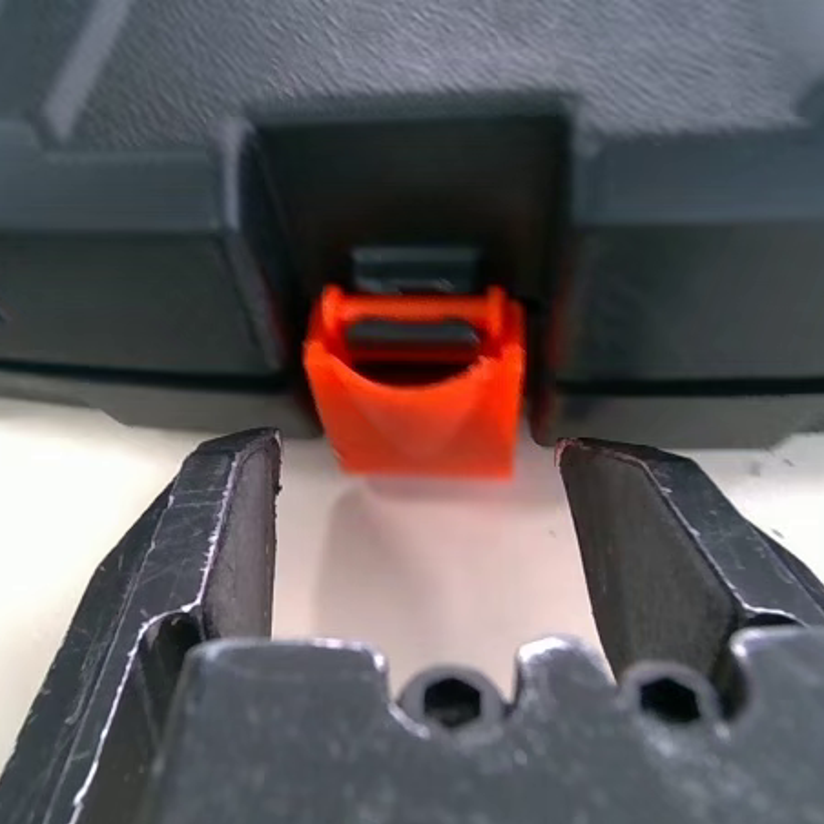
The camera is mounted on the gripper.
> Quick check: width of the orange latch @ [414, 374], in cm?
Approximately 2.6 cm.
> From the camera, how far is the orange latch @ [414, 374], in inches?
Looks like 3.6 in.
